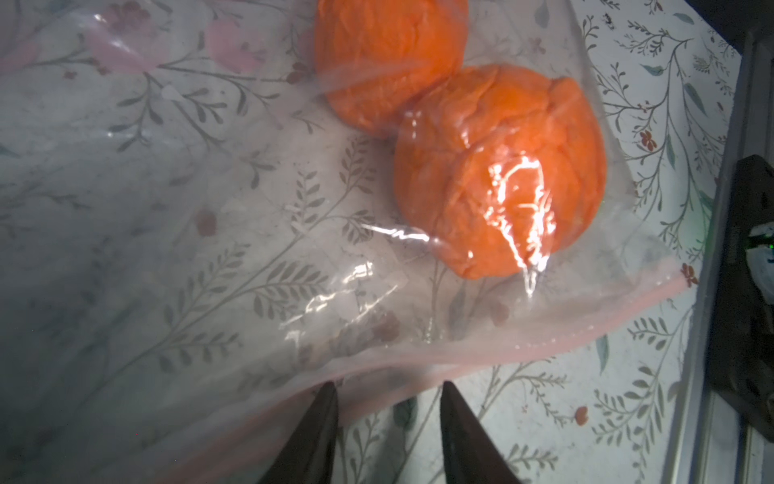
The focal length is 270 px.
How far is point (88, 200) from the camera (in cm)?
9.5
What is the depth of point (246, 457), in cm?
8.9
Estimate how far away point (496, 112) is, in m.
0.093
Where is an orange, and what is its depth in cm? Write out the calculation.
Position in the image: (501, 162)
Edges: (490, 65), (509, 274)
Apparent span = sqrt((509 - 490)**2 + (274 - 65)**2) = 210 px
Physical span ~ 7.3 cm
Distance = focal length * physical span / apparent span = 270 * 7.3 / 210 = 9.4 cm
